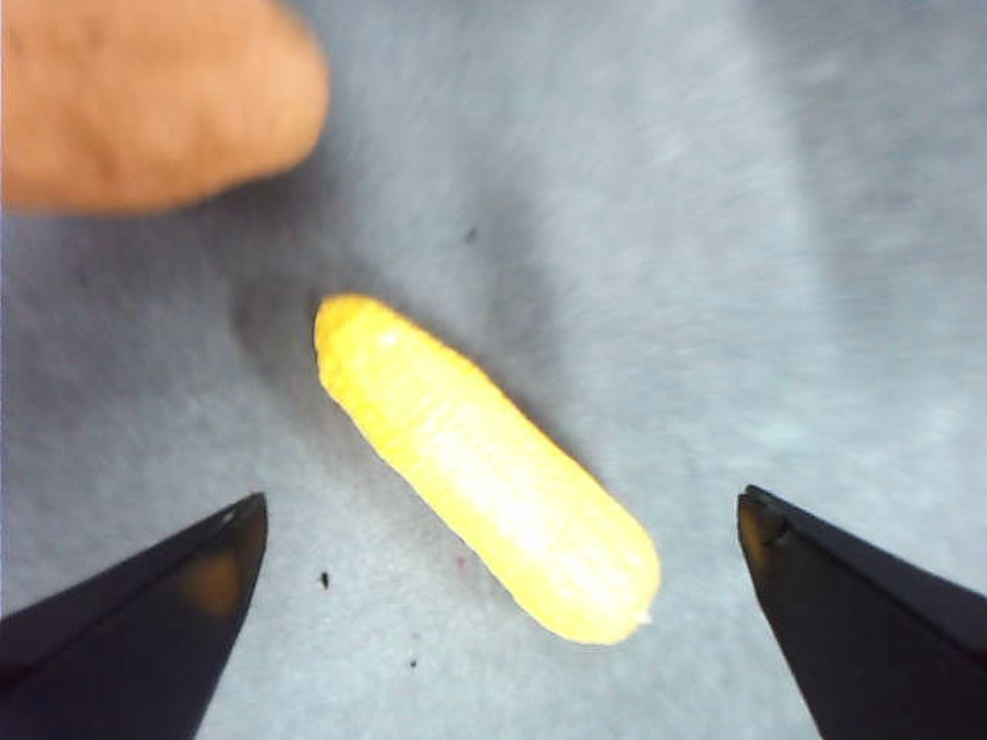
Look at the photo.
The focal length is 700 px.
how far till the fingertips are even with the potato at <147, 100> Approx. 61 mm.
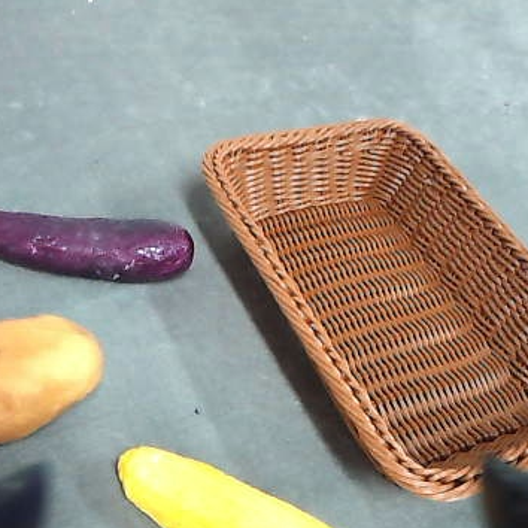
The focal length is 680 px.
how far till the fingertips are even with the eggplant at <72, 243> Approx. 321 mm.
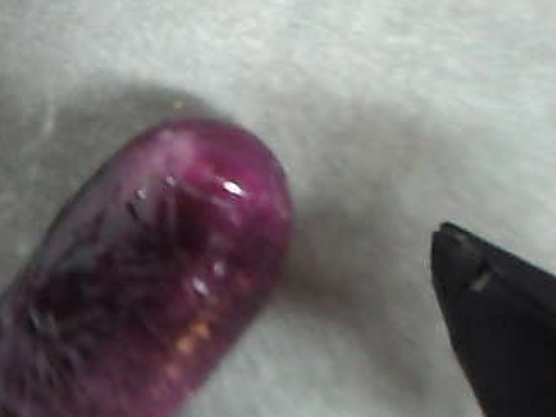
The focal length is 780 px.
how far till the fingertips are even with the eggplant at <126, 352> Approx. 6 mm.
